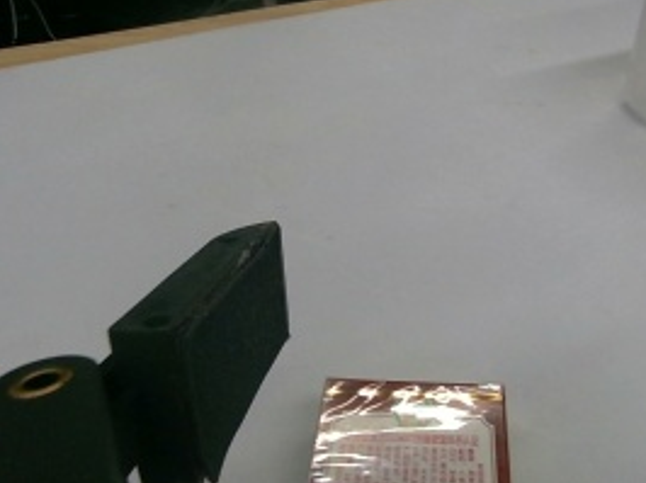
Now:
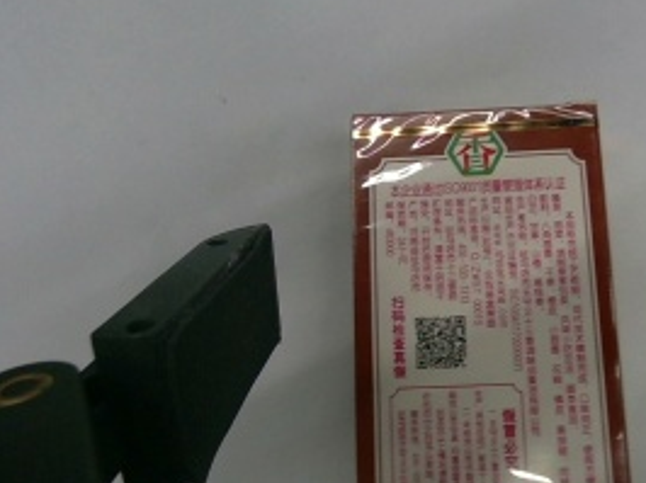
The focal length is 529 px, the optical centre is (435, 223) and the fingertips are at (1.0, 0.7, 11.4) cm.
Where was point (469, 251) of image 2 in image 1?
out of view
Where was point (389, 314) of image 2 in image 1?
out of view
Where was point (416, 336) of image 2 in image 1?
out of view
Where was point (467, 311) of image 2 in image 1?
out of view
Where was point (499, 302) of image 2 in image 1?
out of view
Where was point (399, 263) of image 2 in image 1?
out of view
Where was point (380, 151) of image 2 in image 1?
[341, 404]
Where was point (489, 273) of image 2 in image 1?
out of view
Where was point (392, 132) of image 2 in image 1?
[352, 390]
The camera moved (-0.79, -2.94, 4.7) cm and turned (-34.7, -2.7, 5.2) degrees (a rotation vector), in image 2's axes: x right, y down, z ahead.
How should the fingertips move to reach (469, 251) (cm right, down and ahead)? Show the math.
Match in image 1: out of view, so can't triangulate
Depth ≈ 12.3 cm
Right of the camera = (x - centre x) × depth / focal length = (469 - 435) × 12.3 / 529 = 0.8 cm
Down from the camera = (y - centre y) × depth / focal length = (251 - 223) × 12.3 / 529 = 0.7 cm
From the fingertips = (right, down, depth) - fingertips = (0.8, 0.7, 12.3) - (1.0, 0.7, 11.4) = (-0.2, 0.0, 0.9) cm
Is that point where the fingertips would close? maybe
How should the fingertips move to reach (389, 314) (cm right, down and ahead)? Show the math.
Match in image 1: out of view, so can't triangulate
Depth ≈ 12.1 cm
Right of the camera = (x - centre x) × depth / focal length = (389 - 435) × 12.1 / 529 = -1.1 cm
Down from the camera = (y - centre y) × depth / focal length = (314 - 223) × 12.1 / 529 = 2.1 cm
From the fingertips = (right, down, depth) - fingertips = (-1.1, 2.1, 12.1) - (1.0, 0.7, 11.4) = (-2.1, 1.4, 0.7) cm
Is that point where the fingertips would close? maybe
